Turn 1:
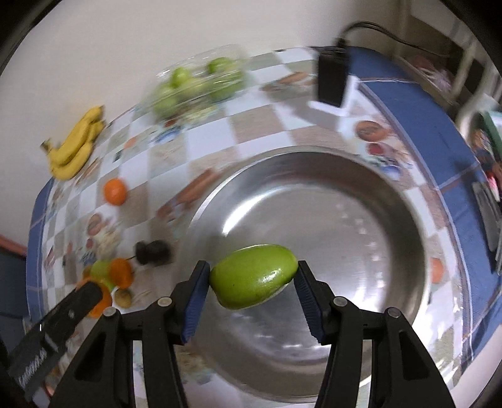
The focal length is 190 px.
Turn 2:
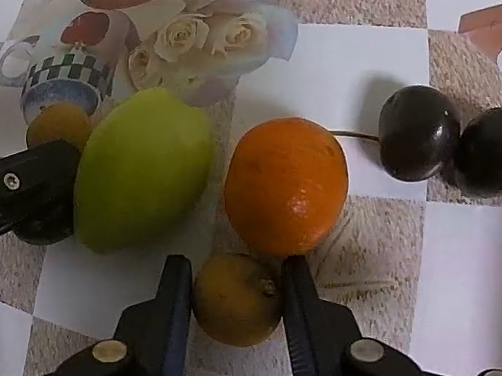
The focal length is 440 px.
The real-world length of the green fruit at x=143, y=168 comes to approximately 0.052 meters.
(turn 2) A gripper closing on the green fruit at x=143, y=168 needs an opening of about 0.037 meters.
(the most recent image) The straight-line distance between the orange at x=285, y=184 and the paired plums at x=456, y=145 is 0.050 meters.
